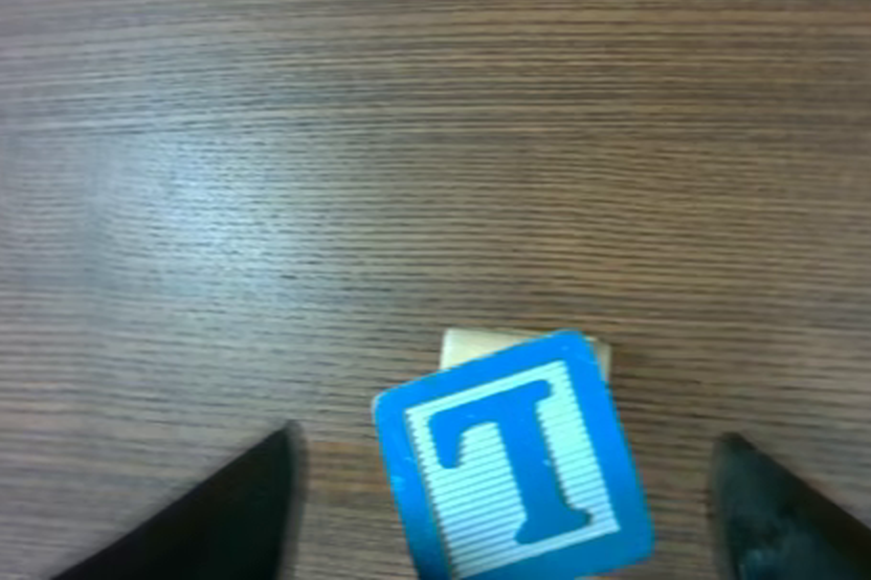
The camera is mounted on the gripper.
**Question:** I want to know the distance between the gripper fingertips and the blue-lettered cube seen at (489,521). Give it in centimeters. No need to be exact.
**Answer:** 2

